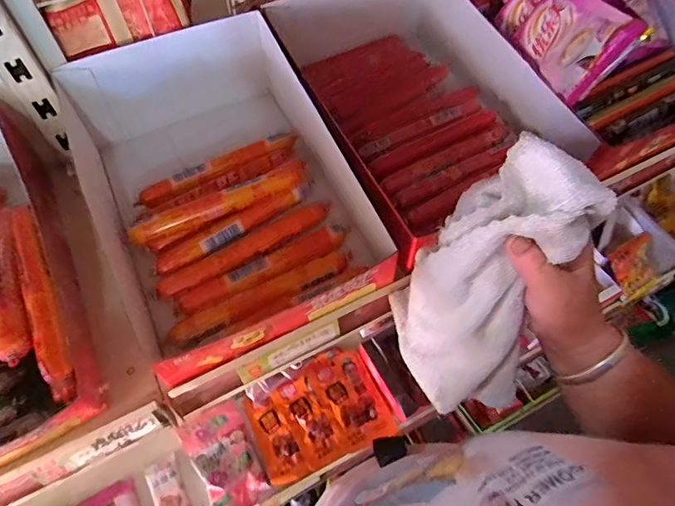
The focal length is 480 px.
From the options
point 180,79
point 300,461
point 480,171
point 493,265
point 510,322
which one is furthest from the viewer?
point 300,461

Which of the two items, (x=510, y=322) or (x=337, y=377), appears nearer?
(x=510, y=322)

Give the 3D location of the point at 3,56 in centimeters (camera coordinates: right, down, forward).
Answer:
(-26.0, -15.3, 37.1)

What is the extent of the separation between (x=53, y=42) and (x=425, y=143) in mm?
333

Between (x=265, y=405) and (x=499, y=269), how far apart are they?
53.1 centimetres

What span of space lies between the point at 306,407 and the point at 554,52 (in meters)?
0.569

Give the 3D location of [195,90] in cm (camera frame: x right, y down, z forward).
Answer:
(-14.3, -16.3, 47.7)

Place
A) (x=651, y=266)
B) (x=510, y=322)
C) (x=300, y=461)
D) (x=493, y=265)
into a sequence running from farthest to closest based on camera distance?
(x=651, y=266), (x=300, y=461), (x=510, y=322), (x=493, y=265)

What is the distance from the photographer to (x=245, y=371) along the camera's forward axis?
37.8 centimetres

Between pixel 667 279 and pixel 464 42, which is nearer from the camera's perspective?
pixel 464 42

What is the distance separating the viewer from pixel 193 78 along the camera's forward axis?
0.471 metres

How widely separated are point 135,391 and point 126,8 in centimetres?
33.1

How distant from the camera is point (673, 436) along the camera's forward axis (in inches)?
13.87

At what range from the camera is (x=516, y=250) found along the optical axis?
0.289m

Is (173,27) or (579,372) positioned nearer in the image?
(579,372)

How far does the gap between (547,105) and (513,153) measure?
202 millimetres

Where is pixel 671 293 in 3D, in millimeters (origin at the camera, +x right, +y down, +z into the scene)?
(732, 89, 1046)

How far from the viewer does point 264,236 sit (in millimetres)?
415

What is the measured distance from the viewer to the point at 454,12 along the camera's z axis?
1.635ft

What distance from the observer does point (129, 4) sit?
42.0 centimetres

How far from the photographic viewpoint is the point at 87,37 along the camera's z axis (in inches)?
16.64

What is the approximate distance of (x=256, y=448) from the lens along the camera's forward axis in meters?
0.706

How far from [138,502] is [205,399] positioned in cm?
41.8
